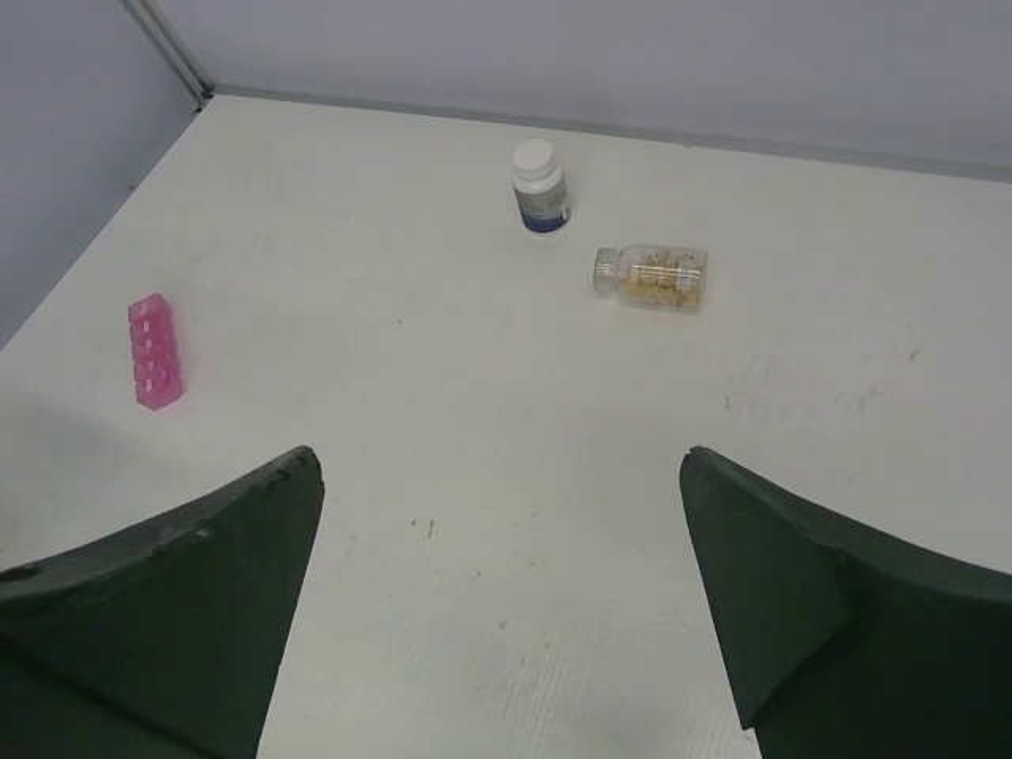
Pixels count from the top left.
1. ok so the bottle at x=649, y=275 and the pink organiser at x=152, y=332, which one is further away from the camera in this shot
the pink organiser
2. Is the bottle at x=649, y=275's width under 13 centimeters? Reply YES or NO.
YES
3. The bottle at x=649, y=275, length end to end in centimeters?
roughly 9.3 centimeters
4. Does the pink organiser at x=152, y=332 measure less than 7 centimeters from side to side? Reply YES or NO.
YES
